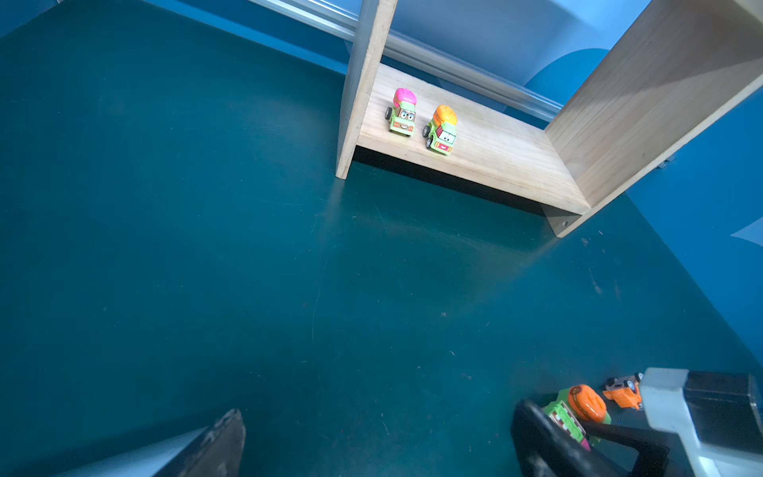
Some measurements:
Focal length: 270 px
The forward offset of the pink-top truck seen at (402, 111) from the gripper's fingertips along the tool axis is 11.0 inches.
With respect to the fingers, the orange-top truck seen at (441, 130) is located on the right.
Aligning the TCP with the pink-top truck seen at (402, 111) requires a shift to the right.
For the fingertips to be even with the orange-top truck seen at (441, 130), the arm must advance 11.0 inches.
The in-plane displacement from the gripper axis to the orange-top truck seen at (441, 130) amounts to 3.2 inches right and 3.0 inches up.
